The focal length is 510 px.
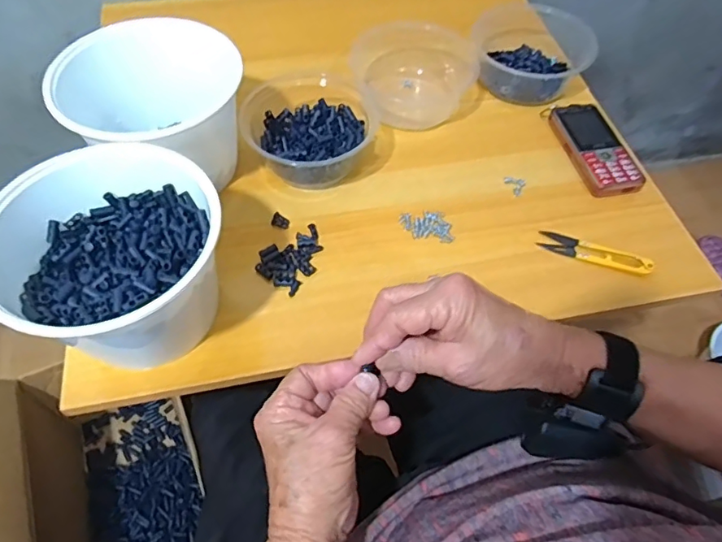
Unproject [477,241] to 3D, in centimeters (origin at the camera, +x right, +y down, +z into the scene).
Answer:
(11.6, -2.9, 51.3)

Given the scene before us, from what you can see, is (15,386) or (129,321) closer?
(129,321)

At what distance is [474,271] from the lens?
0.497 meters

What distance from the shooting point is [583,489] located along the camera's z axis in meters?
0.326

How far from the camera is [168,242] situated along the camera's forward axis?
0.412 metres

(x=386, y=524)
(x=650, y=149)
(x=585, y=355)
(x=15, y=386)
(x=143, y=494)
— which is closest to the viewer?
(x=585, y=355)

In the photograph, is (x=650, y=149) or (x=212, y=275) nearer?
(x=212, y=275)

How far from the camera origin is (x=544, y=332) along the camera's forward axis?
33.9 cm

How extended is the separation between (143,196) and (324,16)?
17.56 inches

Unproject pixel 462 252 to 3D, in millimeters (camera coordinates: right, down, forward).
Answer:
(100, -18, 506)

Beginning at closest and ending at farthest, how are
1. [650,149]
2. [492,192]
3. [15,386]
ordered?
[492,192]
[15,386]
[650,149]

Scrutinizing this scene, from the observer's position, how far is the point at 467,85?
0.638 meters

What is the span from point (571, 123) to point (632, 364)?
0.341 metres

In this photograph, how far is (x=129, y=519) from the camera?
776 millimetres

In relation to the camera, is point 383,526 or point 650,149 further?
point 650,149

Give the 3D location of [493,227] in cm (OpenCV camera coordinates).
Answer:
(13.5, -4.3, 52.1)

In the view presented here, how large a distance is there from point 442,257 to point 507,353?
18.1cm

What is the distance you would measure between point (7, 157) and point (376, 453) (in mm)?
801

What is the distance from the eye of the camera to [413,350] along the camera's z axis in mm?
357

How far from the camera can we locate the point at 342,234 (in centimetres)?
51.0

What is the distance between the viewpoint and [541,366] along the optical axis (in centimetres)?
33.3

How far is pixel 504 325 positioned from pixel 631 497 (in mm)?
136

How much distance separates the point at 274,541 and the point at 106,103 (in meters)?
0.455
